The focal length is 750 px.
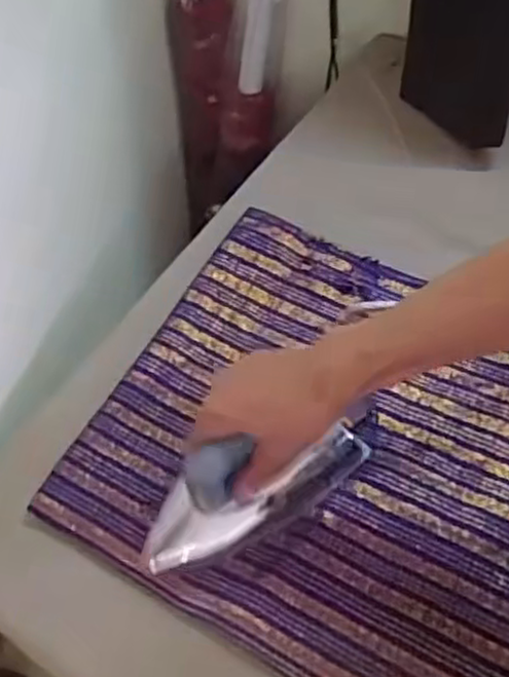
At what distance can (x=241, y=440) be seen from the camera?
1.817 ft

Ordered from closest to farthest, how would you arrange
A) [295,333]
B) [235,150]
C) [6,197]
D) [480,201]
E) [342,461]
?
1. [342,461]
2. [295,333]
3. [480,201]
4. [6,197]
5. [235,150]

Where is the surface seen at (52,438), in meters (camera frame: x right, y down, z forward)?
(-0.188, 0.091, 0.700)

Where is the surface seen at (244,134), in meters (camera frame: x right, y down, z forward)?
(-0.015, -0.289, 1.044)

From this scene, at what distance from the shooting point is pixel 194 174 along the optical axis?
3.513 feet

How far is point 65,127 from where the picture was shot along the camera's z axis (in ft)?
2.870

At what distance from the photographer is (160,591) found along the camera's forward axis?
0.596m

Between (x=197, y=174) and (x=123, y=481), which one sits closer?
(x=123, y=481)

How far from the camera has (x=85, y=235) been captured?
0.983 metres

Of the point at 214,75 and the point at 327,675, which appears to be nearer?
the point at 327,675

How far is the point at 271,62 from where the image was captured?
3.208ft

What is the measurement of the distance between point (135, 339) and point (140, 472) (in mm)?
168

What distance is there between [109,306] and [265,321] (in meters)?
0.388

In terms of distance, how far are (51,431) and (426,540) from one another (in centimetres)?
34.6

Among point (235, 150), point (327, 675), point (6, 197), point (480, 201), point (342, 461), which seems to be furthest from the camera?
point (235, 150)

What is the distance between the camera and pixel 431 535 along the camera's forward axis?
608mm

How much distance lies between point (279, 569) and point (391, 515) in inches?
3.96

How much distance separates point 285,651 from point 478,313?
29.4cm

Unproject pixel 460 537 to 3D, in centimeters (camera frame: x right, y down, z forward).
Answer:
(16.1, 15.5, 60.5)

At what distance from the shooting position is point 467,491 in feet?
2.044

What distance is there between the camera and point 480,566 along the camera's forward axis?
59.4 centimetres

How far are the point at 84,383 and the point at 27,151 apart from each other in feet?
1.080

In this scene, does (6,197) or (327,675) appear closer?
(327,675)
